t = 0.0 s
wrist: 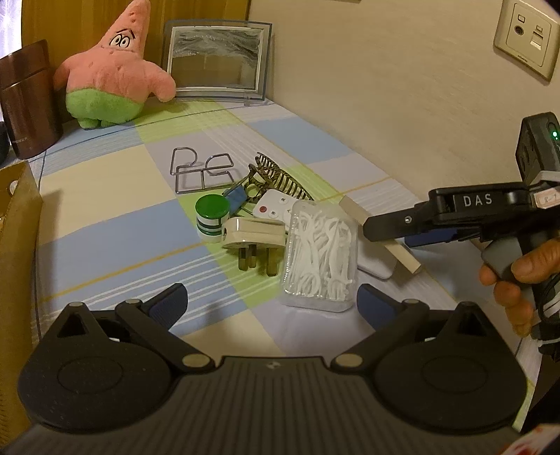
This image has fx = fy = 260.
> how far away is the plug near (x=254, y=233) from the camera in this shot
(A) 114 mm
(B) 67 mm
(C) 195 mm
C
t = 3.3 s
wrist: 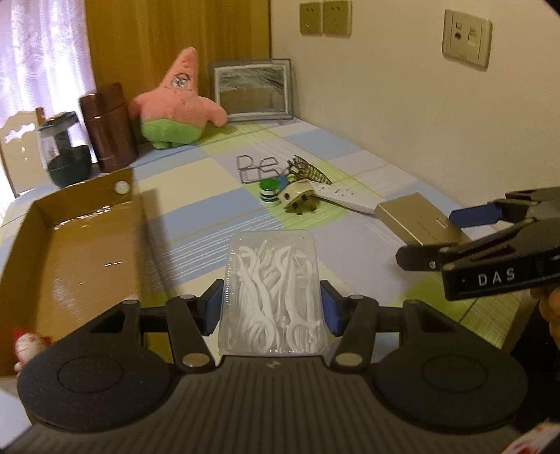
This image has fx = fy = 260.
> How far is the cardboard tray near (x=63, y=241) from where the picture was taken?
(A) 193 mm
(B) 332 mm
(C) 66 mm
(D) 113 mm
B
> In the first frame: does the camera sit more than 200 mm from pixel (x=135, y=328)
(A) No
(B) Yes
A
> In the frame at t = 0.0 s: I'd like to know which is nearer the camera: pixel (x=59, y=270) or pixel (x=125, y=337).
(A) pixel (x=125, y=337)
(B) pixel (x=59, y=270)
A
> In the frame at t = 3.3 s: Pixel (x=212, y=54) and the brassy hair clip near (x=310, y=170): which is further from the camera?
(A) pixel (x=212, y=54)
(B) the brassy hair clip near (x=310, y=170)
A
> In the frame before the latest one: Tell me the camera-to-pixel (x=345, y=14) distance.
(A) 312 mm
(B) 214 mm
A
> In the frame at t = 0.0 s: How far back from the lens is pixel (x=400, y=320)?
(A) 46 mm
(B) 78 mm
B
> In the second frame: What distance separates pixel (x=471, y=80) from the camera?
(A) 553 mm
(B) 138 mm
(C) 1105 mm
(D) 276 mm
D
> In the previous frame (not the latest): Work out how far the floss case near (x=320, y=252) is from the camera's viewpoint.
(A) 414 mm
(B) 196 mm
B
